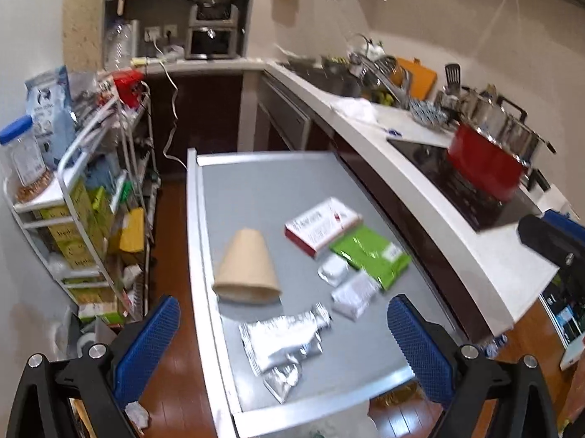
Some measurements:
Operator: The torn silver foil wrapper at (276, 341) is fixed in place. Closer to the camera or farther from it: which way does the green packet have to go to reach it?
Robot: closer
Operator: Looking at the gripper camera image, is the brown paper cup wider than 0.03 metres? Write 1 for yes and 0 for no.
Robot: 1
Operator: To get the green packet over to the brown paper cup, would it have to go right or left in the image?
Robot: left
Operator: Which way across the photo must the torn silver foil wrapper be dragged so that it reaches the green packet? Answer right or left.
Robot: right
Operator: Which direction in the image, down or up, should the green packet be moved toward the torn silver foil wrapper?
Robot: down
